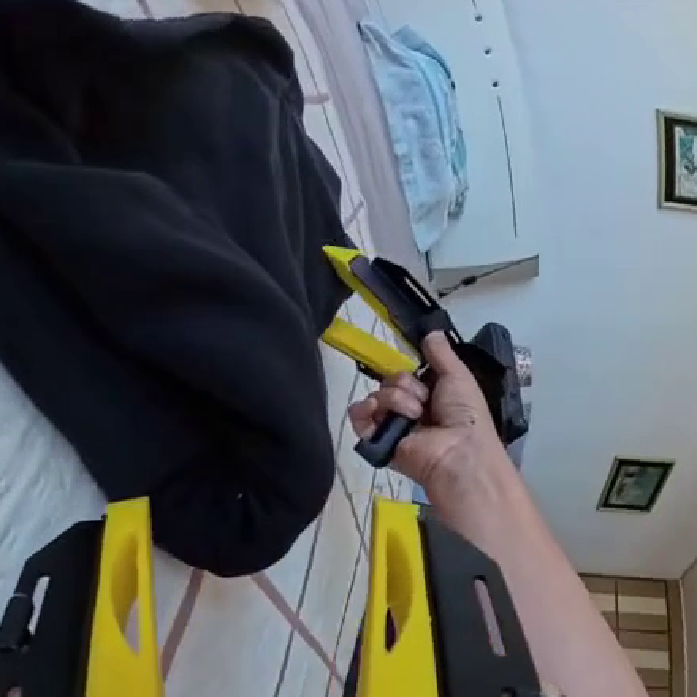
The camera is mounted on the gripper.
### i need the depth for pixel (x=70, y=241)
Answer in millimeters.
123

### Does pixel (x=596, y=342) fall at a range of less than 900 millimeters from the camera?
No

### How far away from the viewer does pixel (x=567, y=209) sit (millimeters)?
1793

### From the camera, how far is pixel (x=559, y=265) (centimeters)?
193.2

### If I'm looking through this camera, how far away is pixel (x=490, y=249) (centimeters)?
188.1

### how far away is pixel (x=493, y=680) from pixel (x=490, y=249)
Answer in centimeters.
196.3

